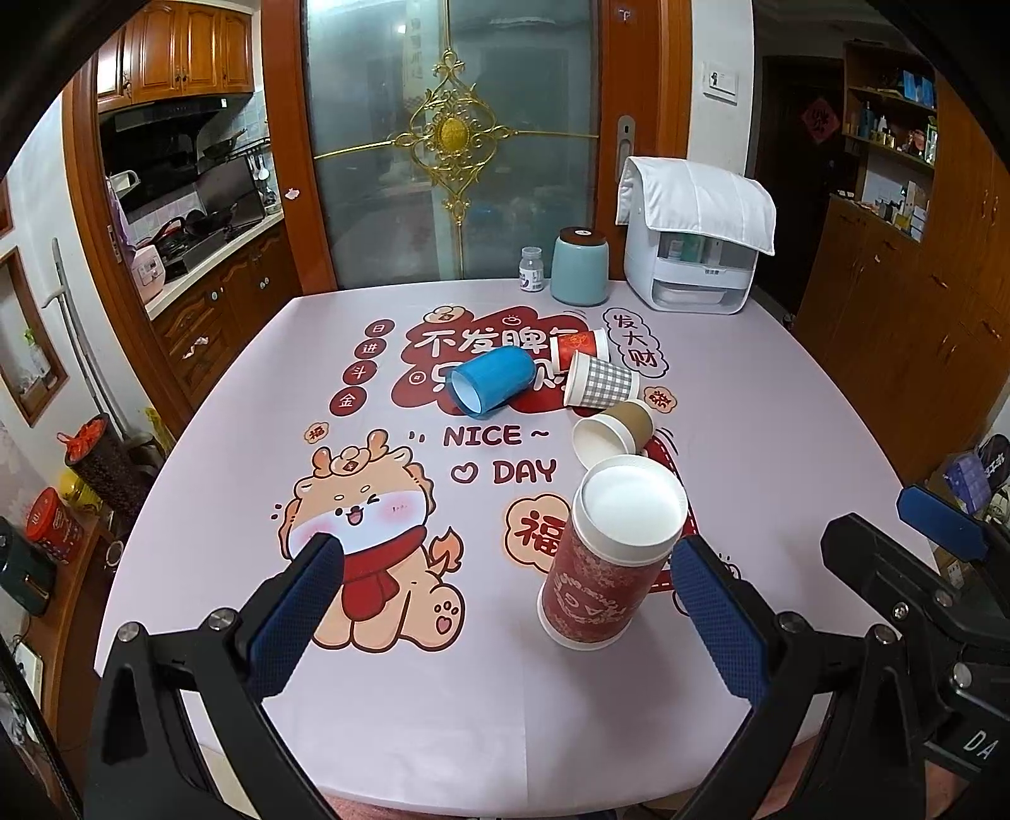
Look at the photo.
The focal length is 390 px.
Suppose someone stood far beyond both objects, looking straight back toward the camera. Which would be nearer to them, the teal canister or the brown cup at (612, 433)? the teal canister
Zoomed in at the top of this image and scrolling down, which of the grey checked cup at (600, 381) or the tall red patterned cup at (600, 568) comes into view first? the grey checked cup
Would it be accurate to say the tall red patterned cup at (600, 568) is farther from the camera than the blue cup at (493, 381)? no
If someone wrongly assumed the brown cup at (612, 433) and the teal canister were equally far from the camera, would they overestimate or underestimate how big the teal canister is compared with the brown cup at (612, 433)? underestimate
